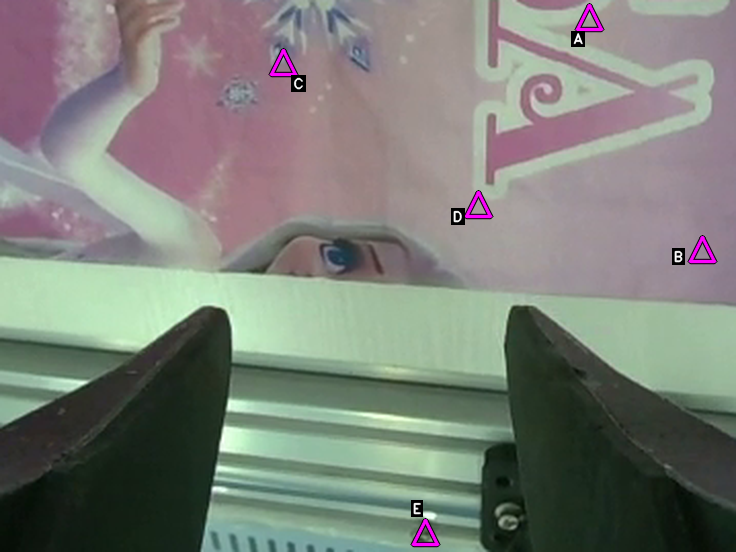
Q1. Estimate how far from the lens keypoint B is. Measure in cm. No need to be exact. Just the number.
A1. 29

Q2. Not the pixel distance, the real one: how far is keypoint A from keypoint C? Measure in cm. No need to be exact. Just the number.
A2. 11

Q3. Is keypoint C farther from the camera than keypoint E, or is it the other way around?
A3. keypoint E

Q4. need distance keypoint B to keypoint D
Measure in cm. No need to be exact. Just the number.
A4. 8

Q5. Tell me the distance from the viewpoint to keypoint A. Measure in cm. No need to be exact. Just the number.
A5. 25

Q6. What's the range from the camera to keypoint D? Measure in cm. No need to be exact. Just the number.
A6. 30

